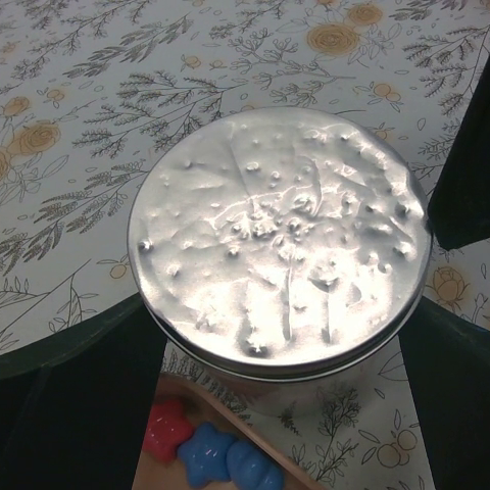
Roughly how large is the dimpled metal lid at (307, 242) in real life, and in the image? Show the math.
Physical span ≈ 8.0 cm
Edge pixels: (129, 242), (430, 242)
Span in pixels = 430 - 129 = 301 px
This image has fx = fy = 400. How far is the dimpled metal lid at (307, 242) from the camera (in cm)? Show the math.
Depth = focal length × physical span / span in pixels = 400 × 8.0 / 301 = 10.6 cm
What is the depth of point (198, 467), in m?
0.160
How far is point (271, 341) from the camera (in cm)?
9.3
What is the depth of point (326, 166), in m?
0.116
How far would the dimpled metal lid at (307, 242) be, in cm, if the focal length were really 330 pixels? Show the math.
Depth = focal length × physical span / span in pixels = 330 × 8.0 / 301 = 8.8 cm
